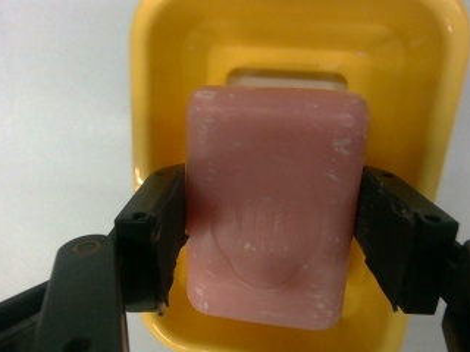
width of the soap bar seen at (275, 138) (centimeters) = 4
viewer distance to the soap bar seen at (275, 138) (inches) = 3
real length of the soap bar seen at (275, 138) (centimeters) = 6
